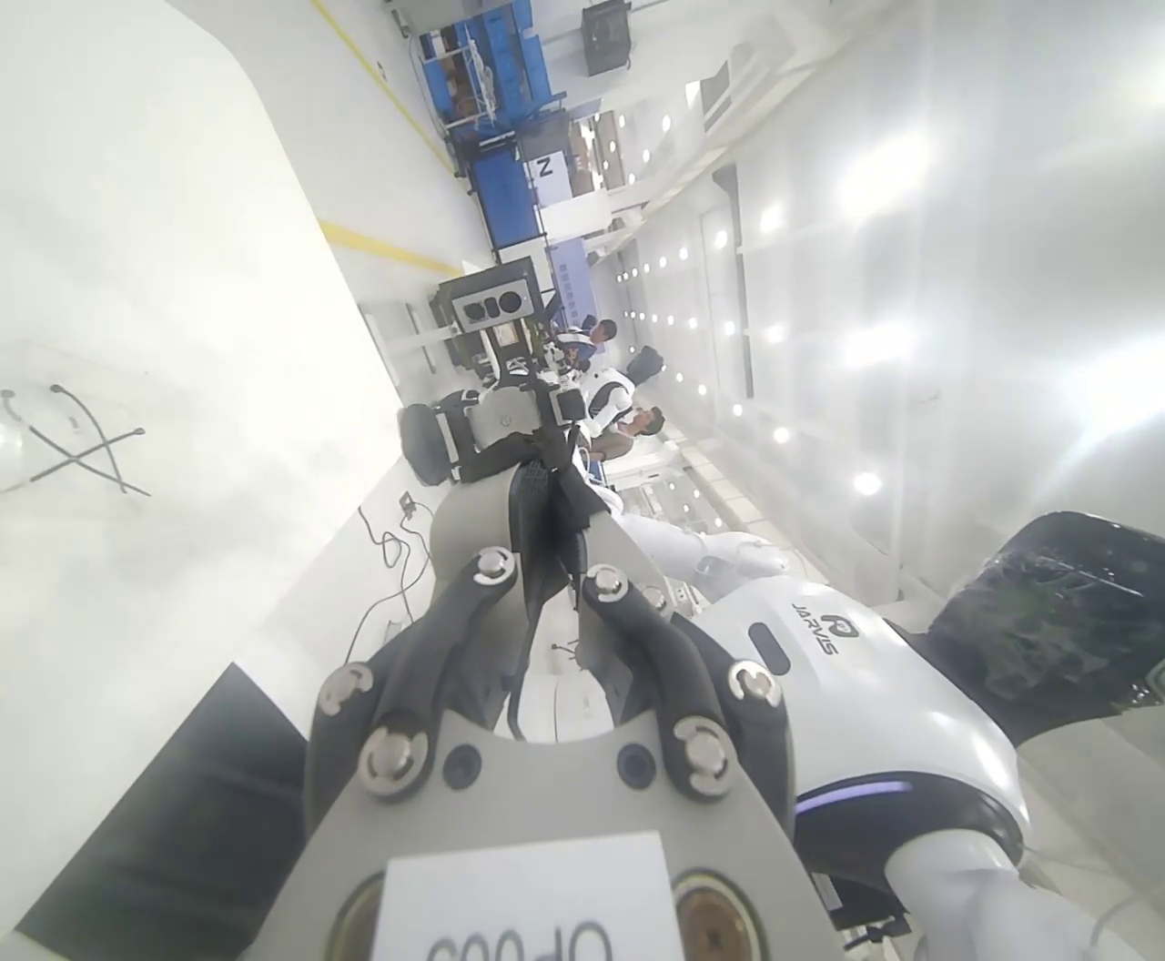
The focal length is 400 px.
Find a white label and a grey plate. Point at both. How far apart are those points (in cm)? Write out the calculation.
White label: pixel (529, 909), depth: about 4.7 cm
Grey plate: pixel (548, 773), depth: about 5.8 cm
Offset in the image plane: about 0.7 cm
Depth offset = 5.8 - 4.7 = 1.1 cm
Straight-line distance = sqrt(offset in the image plane^2 + depth offset^2) = sqrt(0.7^2 + 1.1^2) = 1.3 cm
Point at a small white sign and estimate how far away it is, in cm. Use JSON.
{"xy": [544, 168], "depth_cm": 549.3}
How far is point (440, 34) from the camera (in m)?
4.262
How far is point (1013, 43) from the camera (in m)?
2.480
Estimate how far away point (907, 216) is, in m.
3.250
